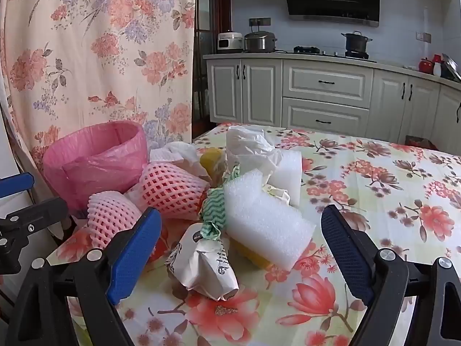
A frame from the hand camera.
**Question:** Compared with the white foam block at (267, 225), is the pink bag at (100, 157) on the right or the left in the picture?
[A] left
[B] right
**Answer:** [A] left

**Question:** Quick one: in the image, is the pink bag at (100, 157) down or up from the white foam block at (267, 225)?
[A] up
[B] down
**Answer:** [A] up

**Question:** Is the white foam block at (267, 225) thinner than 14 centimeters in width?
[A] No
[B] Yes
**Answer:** [B] Yes

